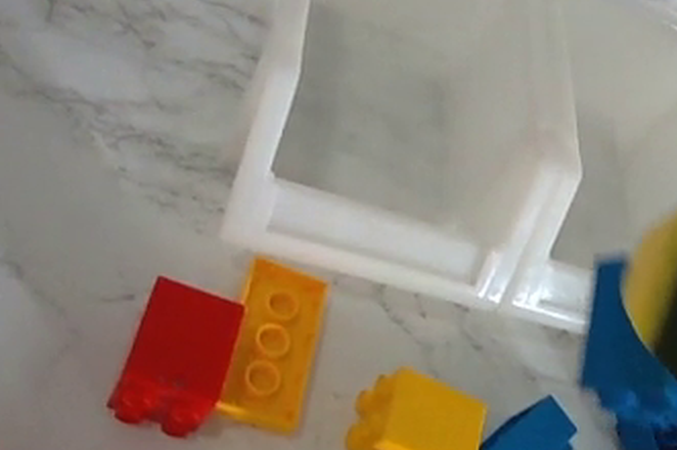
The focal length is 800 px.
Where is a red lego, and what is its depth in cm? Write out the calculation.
Location: (174, 369)
Opposite edges: (155, 420), (205, 293)
Span in pixels = sqrt((205 - 155)^2 + (420 - 293)^2) = 136 px
Physical span ≈ 4.6 cm
Distance from the camera = focal length * physical span / span in pixels = 800 * 4.6 / 136 = 27.1 cm
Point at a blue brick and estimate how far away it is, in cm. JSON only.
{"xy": [530, 440], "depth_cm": 31.5}
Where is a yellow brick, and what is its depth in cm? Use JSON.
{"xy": [416, 434], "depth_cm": 29.1}
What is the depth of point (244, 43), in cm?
37.8
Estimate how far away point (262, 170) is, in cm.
28.6
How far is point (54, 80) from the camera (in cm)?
32.0
